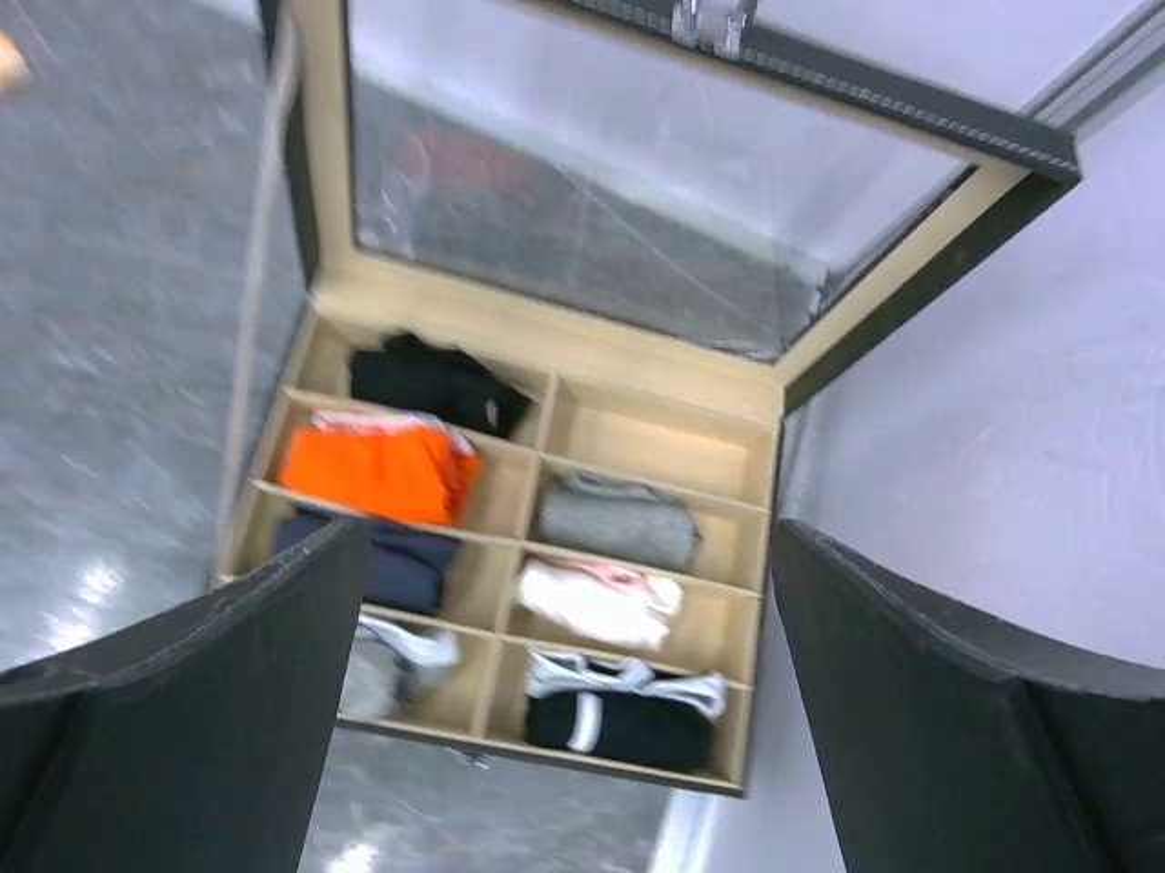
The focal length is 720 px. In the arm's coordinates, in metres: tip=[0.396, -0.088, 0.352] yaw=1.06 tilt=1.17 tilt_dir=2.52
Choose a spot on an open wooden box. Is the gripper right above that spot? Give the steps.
Open wooden box: at (641, 357)
Going straight down, the gripper lands at: (453, 615)
Offset right in the image ≈ 0.120 m
Offset up in the image ≈ 0.173 m
Image right, in the arm's axes = (cos(yaw), sin(yaw)) = (cos(1.06), sin(1.06)) = (0.489, 0.872)
Image up, in the arm's axes = (-sin(yaw), cos(yaw)) = (-0.872, 0.489)
Move = offset right * image right + offset up * image up = 0.120 * (0.489, 0.872) + 0.173 * (-0.872, 0.489) = (-0.092, 0.189) m
Target = tip + move = (0.396, -0.088) + (-0.092, 0.189) = (0.304, 0.101) m
Distance to move = sqrt((-0.092)^2 + 0.189^2) = 0.210 m
Lined up (within 0.02 m)? 0.210 >= 0.02, so no
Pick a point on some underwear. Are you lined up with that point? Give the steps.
Underwear: at (617, 519)
Going straight down, the gripper lands at: (453, 615)
Offset right in the image ≈ 0.103 m
Offset up in the image ≈ 0.061 m
Image right, in the arm's axes = (cos(yaw), sin(yaw)) = (cos(1.06), sin(1.06)) = (0.489, 0.872)
Image up, in the arm's axes = (-sin(yaw), cos(yaw)) = (-0.872, 0.489)
Move = offset right * image right + offset up * image up = 0.103 * (0.489, 0.872) + 0.061 * (-0.872, 0.489) = (-0.003, 0.120) m
Target = tip + move = (0.396, -0.088) + (-0.003, 0.120) = (0.393, 0.032) m
Distance to move = sqrt((-0.003)^2 + 0.120^2) = 0.120 m
Lined up (within 0.02 m)? 0.120 >= 0.02, so no
